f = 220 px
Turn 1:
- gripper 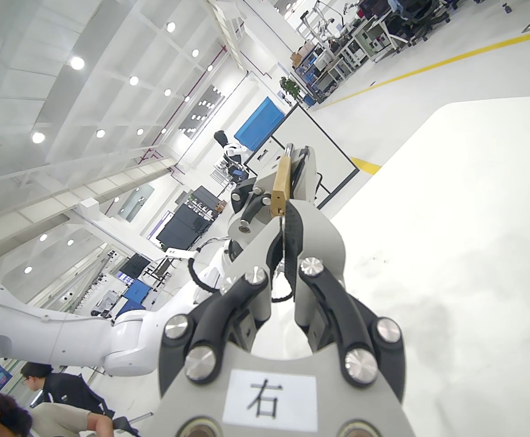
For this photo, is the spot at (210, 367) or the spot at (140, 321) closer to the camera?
the spot at (210, 367)
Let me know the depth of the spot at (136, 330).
roughly 0.441 metres
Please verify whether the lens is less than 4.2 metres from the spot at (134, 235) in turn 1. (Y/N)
N
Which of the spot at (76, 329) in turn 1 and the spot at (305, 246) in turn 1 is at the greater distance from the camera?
the spot at (76, 329) in turn 1
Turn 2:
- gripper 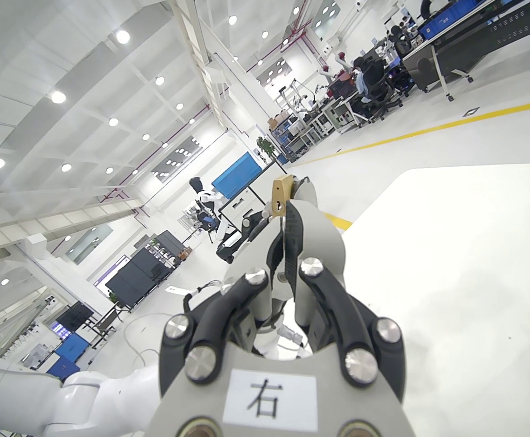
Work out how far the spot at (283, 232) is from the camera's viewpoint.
roughly 0.133 metres
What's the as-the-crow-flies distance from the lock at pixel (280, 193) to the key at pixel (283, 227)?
roughly 0.047 metres
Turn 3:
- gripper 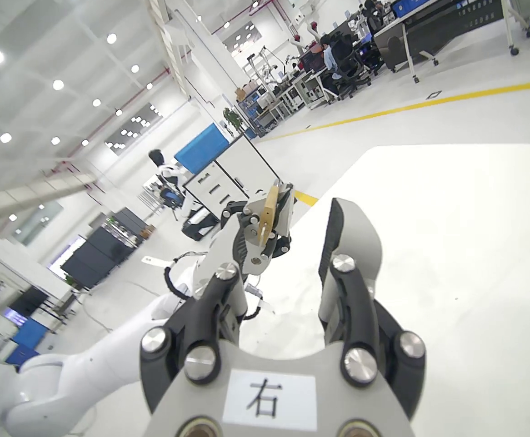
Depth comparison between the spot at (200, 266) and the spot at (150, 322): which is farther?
the spot at (150, 322)
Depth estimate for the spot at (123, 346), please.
roughly 0.342 metres
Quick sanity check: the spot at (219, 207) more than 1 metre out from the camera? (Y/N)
Y
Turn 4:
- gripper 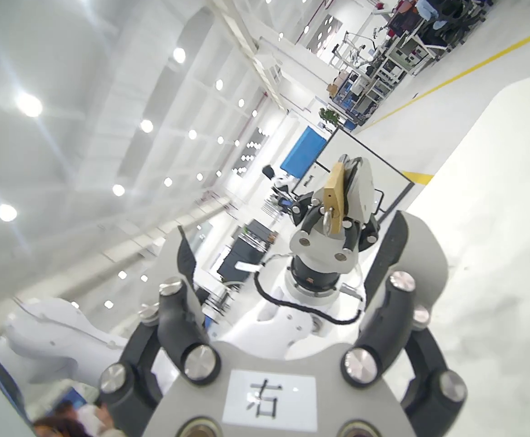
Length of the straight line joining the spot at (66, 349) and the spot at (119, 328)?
roughly 7.344 metres
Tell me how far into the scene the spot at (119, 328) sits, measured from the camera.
roughly 6.025 metres
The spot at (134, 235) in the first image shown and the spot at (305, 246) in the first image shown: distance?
roughly 7.629 metres
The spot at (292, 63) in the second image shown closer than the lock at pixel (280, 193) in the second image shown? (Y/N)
N
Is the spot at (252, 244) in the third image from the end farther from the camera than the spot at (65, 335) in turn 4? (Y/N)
N
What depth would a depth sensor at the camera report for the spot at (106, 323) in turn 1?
roughly 0.451 metres
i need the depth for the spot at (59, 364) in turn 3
roughly 0.359 metres
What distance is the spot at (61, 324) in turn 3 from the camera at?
roughly 4.973 metres
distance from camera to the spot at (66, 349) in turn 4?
roughly 0.392 metres
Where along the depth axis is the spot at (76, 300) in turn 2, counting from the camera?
roughly 5.301 metres
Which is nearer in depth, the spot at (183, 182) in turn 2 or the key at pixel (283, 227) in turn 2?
the key at pixel (283, 227) in turn 2
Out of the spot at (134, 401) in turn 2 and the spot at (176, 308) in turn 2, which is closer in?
the spot at (134, 401) in turn 2
